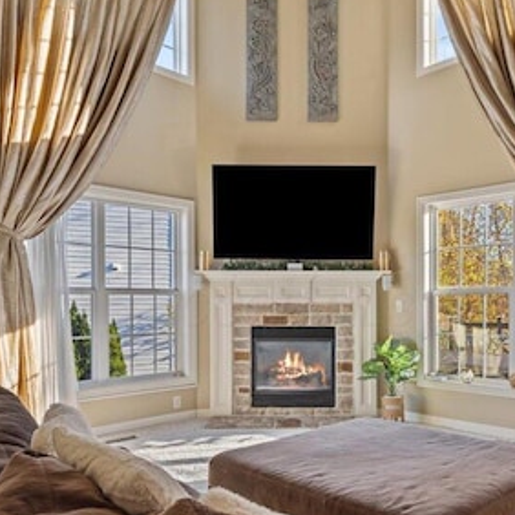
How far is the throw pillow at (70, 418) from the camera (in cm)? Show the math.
Opposite edges: (42, 420), (92, 431)
True size: about 16.0 cm
Size in pixels = sqrt((92 - 42)^2 + (431 - 420)^2) = 51 px
Focal length: about 570 px
Depth = focal length * true size / size in pixels = 570 * 16.0 / 51 = 178.8 cm
